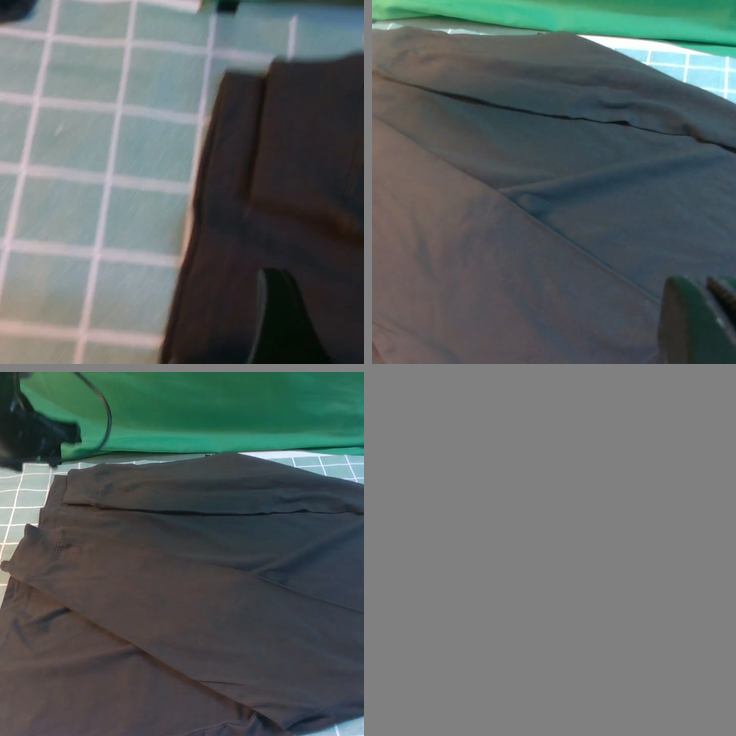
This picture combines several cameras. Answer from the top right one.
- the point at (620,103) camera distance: 0.54 m
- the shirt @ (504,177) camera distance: 0.49 m
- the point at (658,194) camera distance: 0.47 m
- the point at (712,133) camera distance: 0.51 m
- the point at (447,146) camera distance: 0.52 m
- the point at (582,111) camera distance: 0.54 m
